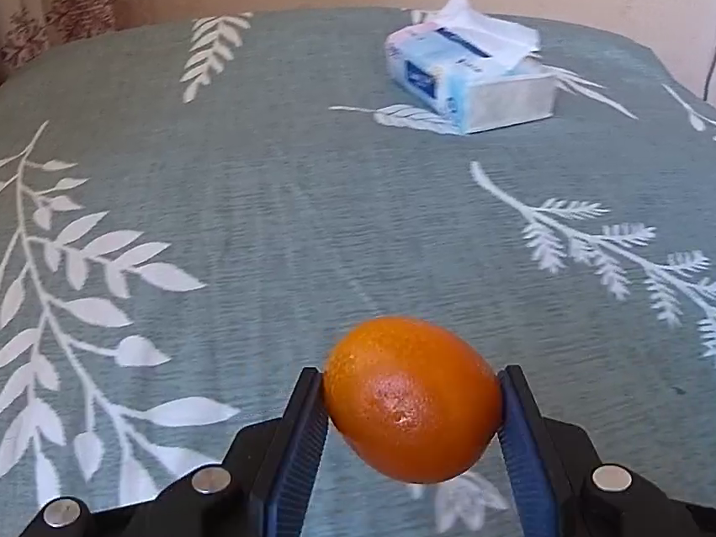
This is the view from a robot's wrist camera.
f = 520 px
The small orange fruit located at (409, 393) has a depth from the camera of 103mm.
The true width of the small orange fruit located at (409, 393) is 40mm.
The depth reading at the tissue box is 387mm.
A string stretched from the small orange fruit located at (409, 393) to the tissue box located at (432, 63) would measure 334mm.
